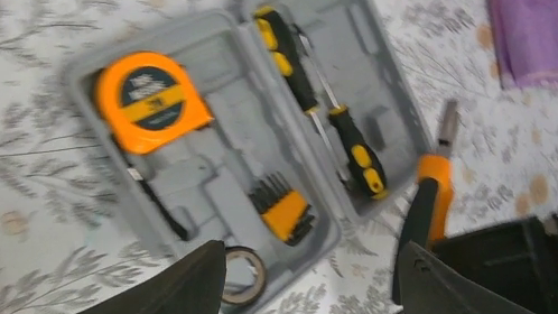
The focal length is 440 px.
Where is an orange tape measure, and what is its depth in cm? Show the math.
Location: (150, 102)
Edge pixels: (124, 57), (171, 140)
Apparent span = sqrt((171 - 124)**2 + (140 - 57)**2) = 95 px
Physical span ~ 5.7 cm
Depth = focal length * physical span / apparent span = 440 * 5.7 / 95 = 26.4 cm
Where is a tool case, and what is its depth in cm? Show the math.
Location: (204, 173)
Edge pixels: (205, 12), (316, 262)
Apparent span = sqrt((316 - 205)**2 + (262 - 12)**2) = 274 px
Physical span ~ 19.9 cm
Depth = focal length * physical span / apparent span = 440 * 19.9 / 274 = 32.0 cm
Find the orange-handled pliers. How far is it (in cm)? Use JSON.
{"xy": [424, 225], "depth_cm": 27.8}
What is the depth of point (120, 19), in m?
0.288
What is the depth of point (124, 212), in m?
0.289
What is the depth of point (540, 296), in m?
0.266
